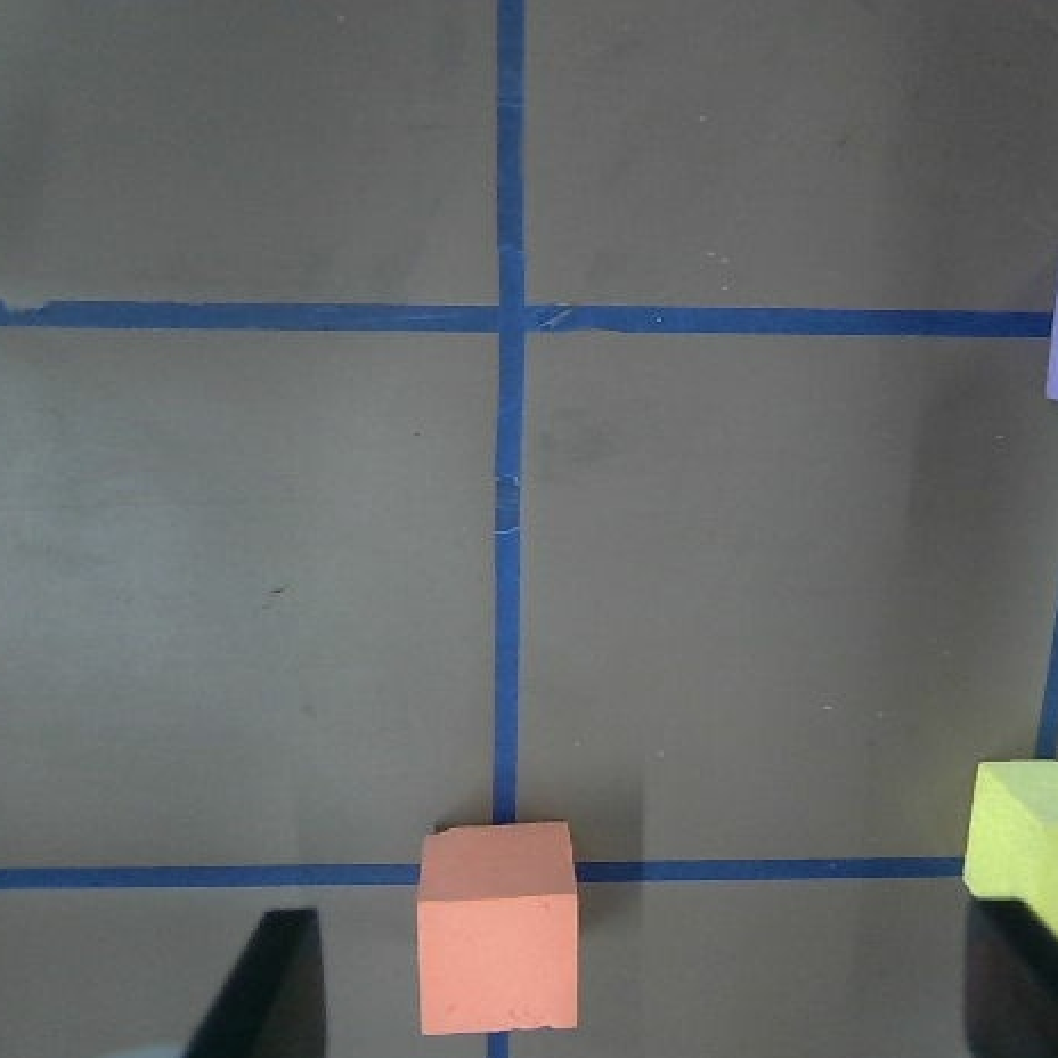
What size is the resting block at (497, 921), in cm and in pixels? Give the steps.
Real size ≈ 7.9 cm
Edges: (497, 826), (497, 1029)
Size in the image = 1029 - 826 = 203 px
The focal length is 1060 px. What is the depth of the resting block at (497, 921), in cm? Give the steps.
Distance = focal length · real size / size in the image = 1060 · 7.9 / 203 = 41.3 cm
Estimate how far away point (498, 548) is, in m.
0.43
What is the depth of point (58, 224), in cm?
39.2
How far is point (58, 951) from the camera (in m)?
0.47
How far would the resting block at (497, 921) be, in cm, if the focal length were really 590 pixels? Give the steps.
Distance = focal length · real size / size in the image = 590 · 7.9 / 203 = 23.0 cm
